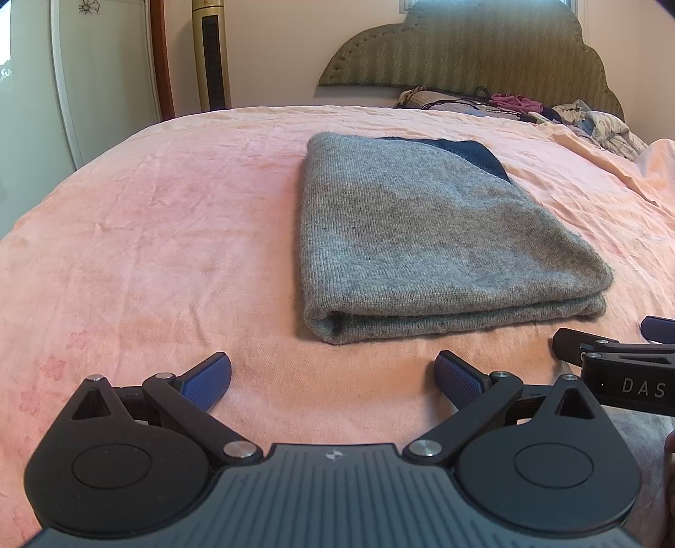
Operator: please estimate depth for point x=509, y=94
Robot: 124.2 cm
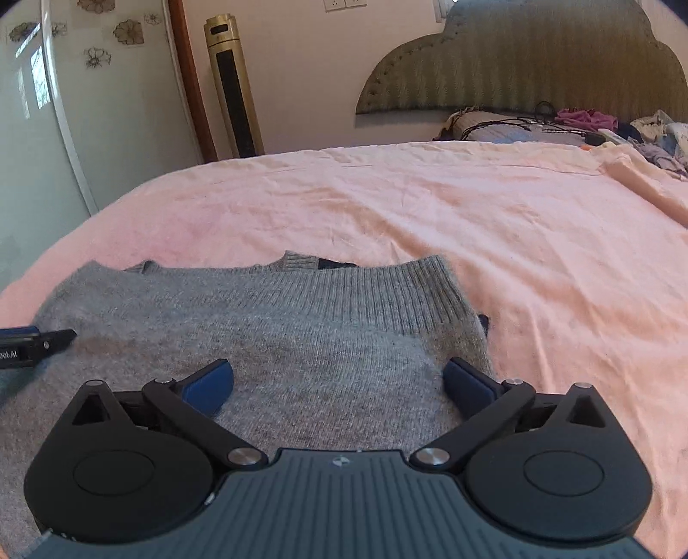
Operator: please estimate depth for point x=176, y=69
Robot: 108.9 cm
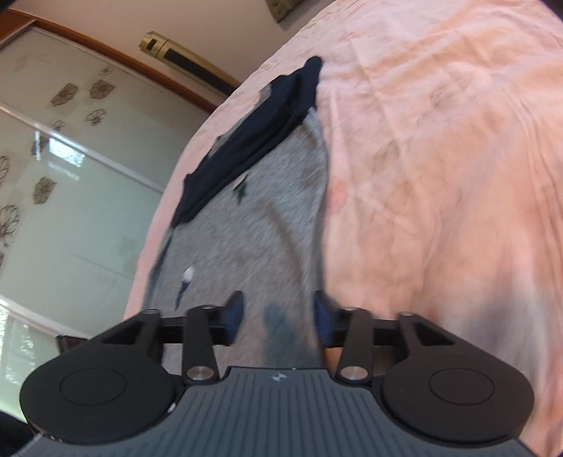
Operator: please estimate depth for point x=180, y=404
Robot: 4.5 cm
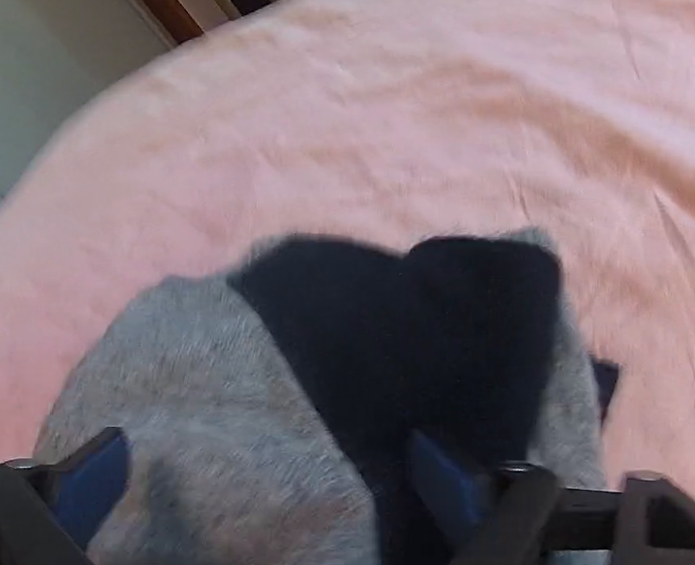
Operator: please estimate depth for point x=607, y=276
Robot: 18.7 cm
